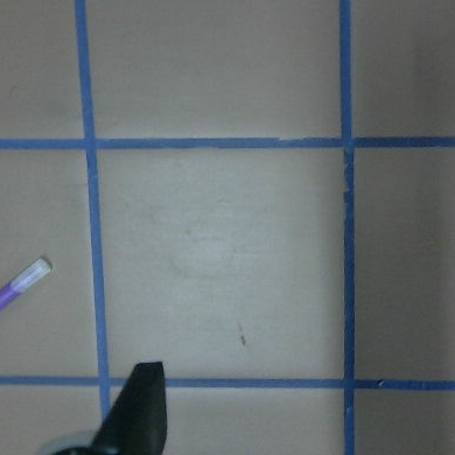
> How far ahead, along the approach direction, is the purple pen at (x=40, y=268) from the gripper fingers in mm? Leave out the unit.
350
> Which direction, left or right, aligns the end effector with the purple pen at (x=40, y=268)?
left
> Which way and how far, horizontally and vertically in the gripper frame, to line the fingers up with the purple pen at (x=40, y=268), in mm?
left by 250, down by 71
